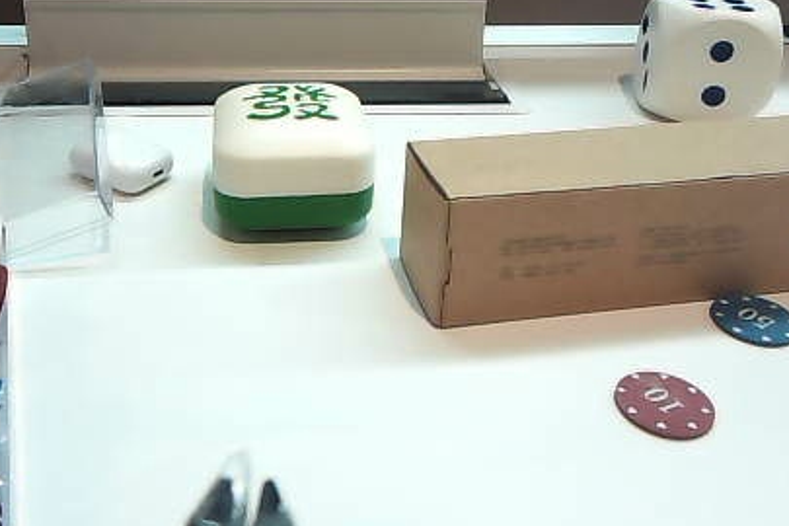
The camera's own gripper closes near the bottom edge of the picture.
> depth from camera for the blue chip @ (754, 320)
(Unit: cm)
41.3
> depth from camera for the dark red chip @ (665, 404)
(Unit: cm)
36.0
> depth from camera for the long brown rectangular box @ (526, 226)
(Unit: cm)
39.3
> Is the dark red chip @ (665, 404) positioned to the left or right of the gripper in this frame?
right
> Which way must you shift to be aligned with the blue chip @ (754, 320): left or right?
right
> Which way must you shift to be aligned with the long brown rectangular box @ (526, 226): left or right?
right
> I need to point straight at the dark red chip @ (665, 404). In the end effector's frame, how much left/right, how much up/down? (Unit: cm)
14.4 to the right; 18.1 down
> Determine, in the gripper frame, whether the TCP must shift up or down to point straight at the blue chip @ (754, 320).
down
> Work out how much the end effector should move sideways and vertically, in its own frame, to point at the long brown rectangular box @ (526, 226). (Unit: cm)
9.5 to the right; 13.6 down
